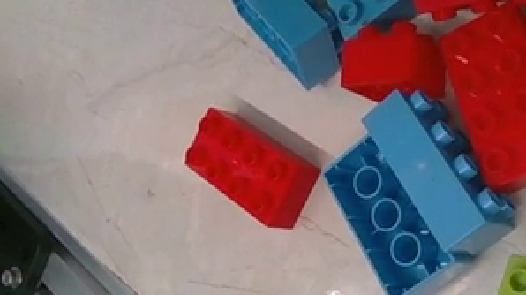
Query: width of the lone red brick at (x=260, y=166) in centimetres?
Result: The lone red brick at (x=260, y=166): about 3.2 centimetres.
Query: Between the lone red brick at (x=260, y=166) and the large blue brick at (x=417, y=200), how far is it in centimetres?
Result: 8.9 centimetres or so.
Query: Which one is closer to the lens, the large blue brick at (x=417, y=200) or the lone red brick at (x=260, y=166), in this image?
Result: The large blue brick is the nearer one.
